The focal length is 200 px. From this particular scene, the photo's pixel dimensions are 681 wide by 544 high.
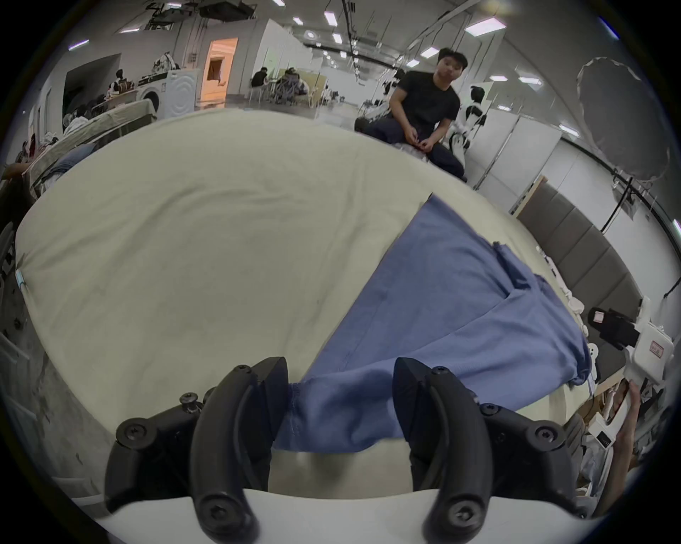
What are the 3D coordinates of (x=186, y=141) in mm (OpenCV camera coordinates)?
(-356, -305, 308)

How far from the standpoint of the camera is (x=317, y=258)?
0.185m

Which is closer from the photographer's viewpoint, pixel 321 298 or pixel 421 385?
pixel 421 385

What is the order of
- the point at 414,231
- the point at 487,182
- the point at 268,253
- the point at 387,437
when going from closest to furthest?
the point at 387,437 < the point at 268,253 < the point at 414,231 < the point at 487,182

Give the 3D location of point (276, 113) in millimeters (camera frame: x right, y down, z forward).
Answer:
(-313, -784, 750)

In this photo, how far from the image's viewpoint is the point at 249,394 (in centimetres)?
6.5

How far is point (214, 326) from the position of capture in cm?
11.5

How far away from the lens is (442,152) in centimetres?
112.8

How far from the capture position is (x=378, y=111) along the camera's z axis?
2805mm

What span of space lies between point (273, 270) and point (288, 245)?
34mm

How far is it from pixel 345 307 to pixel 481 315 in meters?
0.177

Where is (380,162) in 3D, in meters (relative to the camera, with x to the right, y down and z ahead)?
(0.110, -0.309, 0.502)

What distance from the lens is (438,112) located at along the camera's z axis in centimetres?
101.2

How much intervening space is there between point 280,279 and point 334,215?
0.400 ft

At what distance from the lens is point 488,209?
0.667m

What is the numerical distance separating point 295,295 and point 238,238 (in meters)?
0.081

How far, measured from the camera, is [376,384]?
0.411ft

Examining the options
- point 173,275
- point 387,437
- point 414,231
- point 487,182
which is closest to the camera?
point 387,437

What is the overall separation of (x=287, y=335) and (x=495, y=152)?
3.993 m

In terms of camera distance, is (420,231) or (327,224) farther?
(420,231)

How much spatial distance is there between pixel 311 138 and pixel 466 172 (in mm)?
3948

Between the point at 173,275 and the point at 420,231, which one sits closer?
the point at 173,275

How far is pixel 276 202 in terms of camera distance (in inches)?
8.92
